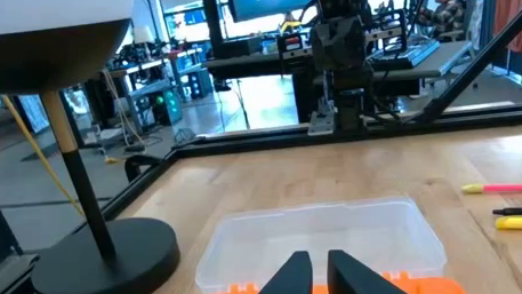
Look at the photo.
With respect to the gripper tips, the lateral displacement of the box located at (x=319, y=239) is 3.1 centimetres to the right.
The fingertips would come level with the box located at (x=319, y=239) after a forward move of 27.4 centimetres.
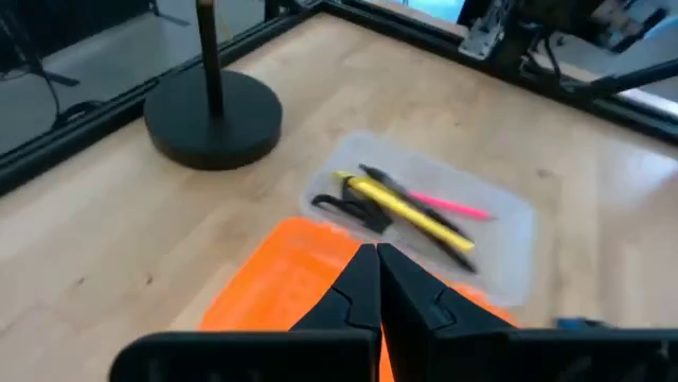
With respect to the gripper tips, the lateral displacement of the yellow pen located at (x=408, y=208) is 5.7 centimetres to the right.
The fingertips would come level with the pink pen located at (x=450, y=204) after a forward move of 25.6 centimetres.
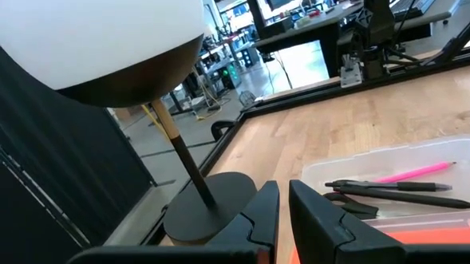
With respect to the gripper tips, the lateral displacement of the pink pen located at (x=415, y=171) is 19.0 centimetres to the right.
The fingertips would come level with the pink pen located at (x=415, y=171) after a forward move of 19.8 centimetres.
